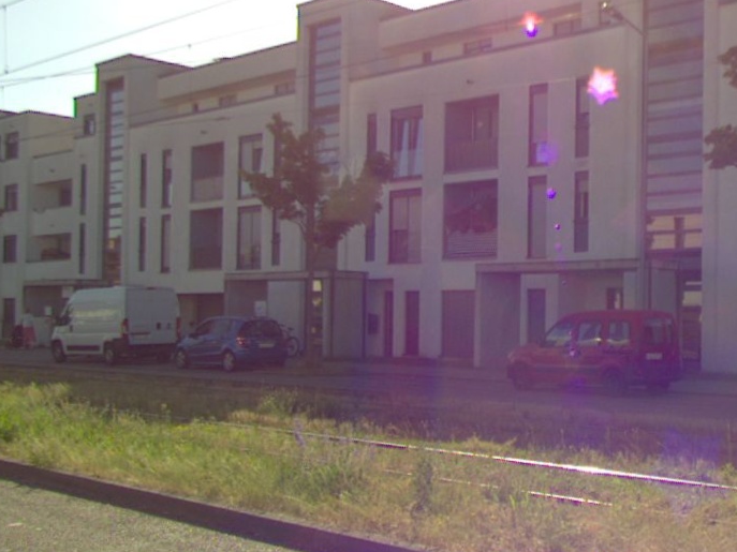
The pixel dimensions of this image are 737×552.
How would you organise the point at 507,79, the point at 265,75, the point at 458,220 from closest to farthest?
1. the point at 507,79
2. the point at 458,220
3. the point at 265,75

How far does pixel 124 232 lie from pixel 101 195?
10.6 feet

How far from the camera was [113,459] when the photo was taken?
938 cm

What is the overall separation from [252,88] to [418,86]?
13003 millimetres

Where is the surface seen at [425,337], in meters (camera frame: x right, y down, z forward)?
(2.00, 1.99, 36.33)

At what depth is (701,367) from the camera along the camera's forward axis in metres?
27.9

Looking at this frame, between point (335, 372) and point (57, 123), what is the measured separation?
1538 inches

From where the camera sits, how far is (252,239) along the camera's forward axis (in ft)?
145

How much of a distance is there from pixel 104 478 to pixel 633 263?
754 inches

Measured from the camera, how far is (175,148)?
160ft

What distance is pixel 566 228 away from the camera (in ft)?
104

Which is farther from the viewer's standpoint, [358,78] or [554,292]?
[358,78]

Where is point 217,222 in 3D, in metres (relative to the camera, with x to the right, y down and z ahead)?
(-6.34, -2.24, 48.49)

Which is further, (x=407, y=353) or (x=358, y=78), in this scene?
(x=358, y=78)

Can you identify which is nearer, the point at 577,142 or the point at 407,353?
the point at 577,142

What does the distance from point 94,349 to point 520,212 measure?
14.5 m

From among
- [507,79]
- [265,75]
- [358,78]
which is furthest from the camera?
[265,75]

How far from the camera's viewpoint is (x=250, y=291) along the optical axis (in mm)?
40259

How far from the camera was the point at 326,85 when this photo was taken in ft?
135

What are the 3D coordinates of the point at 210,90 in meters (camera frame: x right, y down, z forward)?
(-6.70, -7.97, 49.35)

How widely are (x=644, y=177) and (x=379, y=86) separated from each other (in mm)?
11977

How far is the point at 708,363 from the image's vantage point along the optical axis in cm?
2767

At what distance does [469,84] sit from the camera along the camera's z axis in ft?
116
